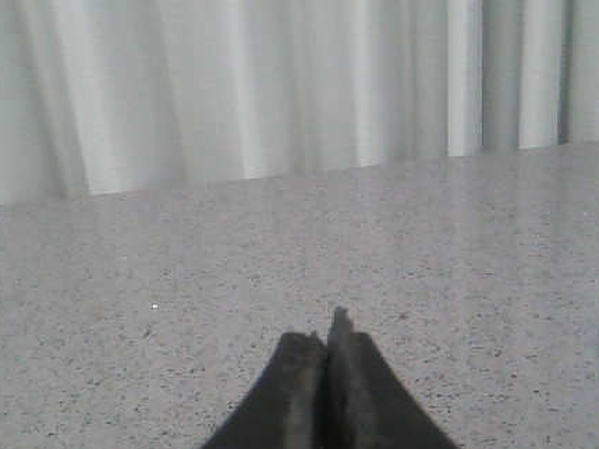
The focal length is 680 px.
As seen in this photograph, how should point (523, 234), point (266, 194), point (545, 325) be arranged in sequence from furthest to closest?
point (266, 194), point (523, 234), point (545, 325)

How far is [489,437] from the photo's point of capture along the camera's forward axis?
0.36m

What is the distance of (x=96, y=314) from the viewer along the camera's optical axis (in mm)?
527

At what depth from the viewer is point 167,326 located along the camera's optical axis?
0.50 meters

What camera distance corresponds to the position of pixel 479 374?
1.336ft

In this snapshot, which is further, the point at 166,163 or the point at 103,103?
the point at 166,163

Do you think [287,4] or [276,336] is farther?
[287,4]

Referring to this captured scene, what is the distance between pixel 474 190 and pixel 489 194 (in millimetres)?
20

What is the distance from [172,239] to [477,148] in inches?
14.78

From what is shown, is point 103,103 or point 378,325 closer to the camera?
point 378,325

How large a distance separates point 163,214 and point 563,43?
1.584ft

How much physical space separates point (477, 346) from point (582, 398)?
7.4 centimetres

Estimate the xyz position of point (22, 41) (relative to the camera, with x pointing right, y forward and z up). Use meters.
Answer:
(-0.288, 0.732, 0.191)

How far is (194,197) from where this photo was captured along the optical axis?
0.74 metres

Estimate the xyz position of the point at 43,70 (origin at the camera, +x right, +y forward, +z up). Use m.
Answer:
(-0.271, 0.743, 0.164)

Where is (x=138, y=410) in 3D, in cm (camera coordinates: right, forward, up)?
(-9.5, 41.1, -11.0)

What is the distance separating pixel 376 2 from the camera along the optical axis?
0.72 m

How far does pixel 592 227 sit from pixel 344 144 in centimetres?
30.5

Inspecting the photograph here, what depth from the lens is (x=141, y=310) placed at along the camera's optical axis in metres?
0.52

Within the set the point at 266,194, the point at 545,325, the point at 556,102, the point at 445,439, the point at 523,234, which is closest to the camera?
the point at 445,439

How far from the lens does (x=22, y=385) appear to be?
0.45 metres

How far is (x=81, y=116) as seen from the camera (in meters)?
0.75

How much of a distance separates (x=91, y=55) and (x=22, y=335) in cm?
32.7
